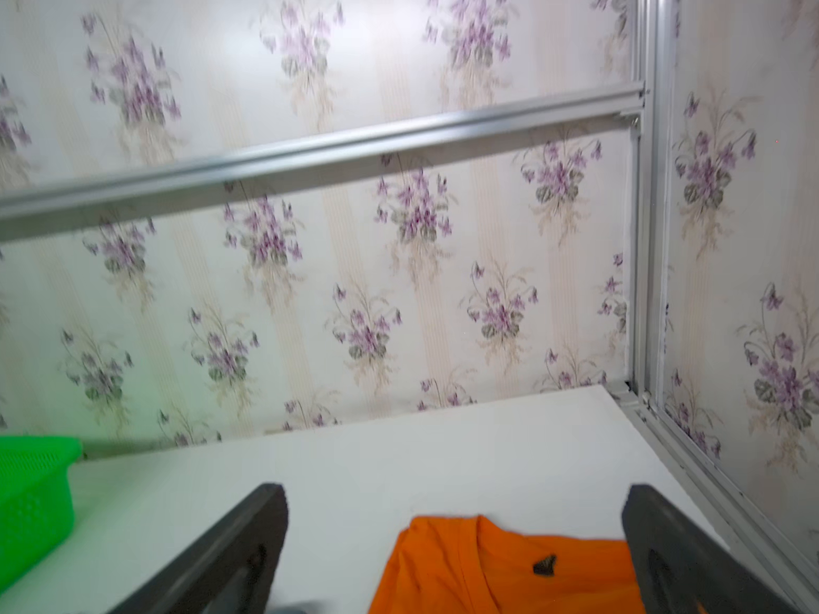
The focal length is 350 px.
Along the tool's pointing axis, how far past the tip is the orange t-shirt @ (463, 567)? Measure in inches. 4.7 inches forward.
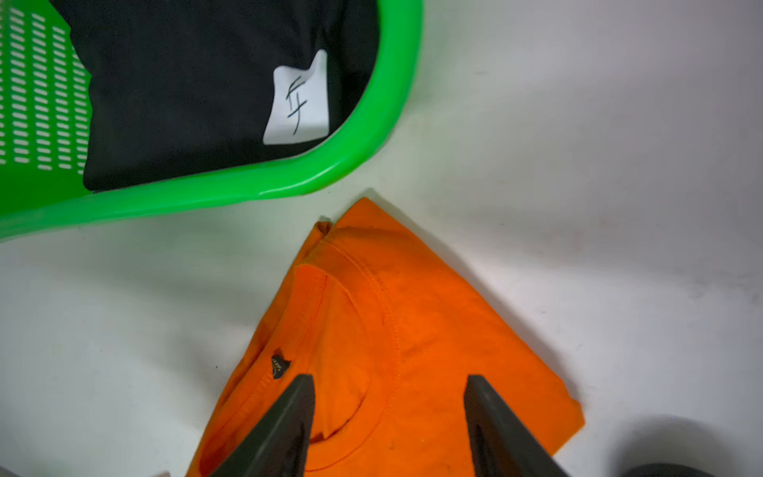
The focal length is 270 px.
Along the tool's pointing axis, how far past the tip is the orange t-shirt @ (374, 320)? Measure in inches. 2.9 inches forward.
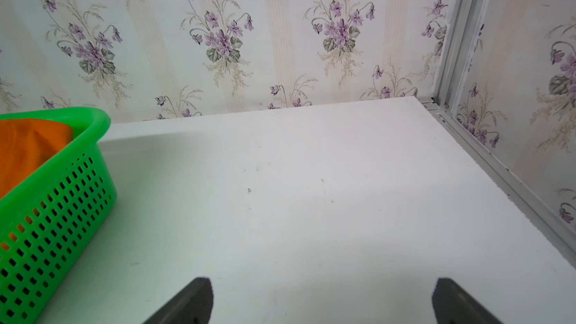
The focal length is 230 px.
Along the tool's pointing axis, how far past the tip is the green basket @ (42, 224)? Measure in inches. 3.2 inches forward.
